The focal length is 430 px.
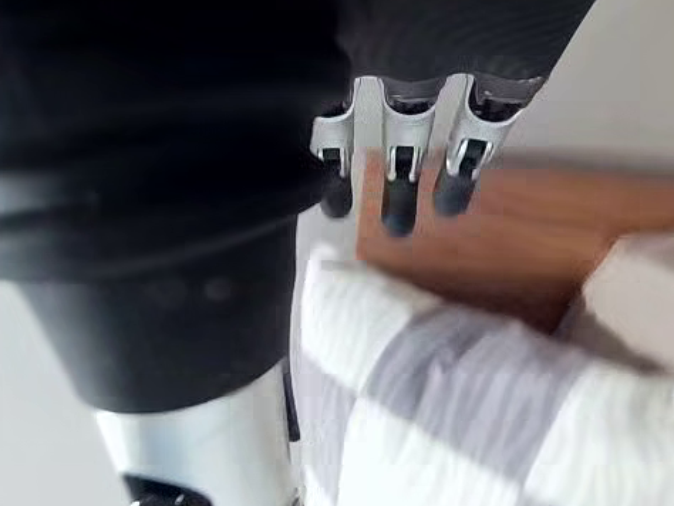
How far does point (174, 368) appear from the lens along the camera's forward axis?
0.205 feet

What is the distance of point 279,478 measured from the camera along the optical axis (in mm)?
80

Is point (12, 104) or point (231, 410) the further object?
point (231, 410)

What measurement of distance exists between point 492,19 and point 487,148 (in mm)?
77

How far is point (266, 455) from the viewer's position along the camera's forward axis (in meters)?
0.08

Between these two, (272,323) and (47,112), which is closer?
(47,112)

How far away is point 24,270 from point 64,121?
0.02 meters

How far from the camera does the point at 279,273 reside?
65 mm

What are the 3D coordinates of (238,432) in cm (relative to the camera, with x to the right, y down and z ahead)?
(-1.6, 3.0, 7.1)

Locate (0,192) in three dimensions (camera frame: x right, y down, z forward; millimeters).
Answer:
(-38, -7, 51)

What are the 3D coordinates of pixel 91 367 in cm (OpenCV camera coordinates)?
(-3.5, 1.7, 6.3)

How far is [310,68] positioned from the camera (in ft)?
0.18

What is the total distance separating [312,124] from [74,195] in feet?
0.10

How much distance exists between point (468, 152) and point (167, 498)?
0.427 ft

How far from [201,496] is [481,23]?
0.10m

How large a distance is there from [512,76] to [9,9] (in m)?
0.09

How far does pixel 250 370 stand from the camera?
0.07m

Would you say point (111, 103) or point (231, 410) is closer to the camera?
point (111, 103)

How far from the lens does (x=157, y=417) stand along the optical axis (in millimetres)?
66

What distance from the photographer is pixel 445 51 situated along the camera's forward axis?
0.08 m

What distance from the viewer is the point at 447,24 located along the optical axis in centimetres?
7.5
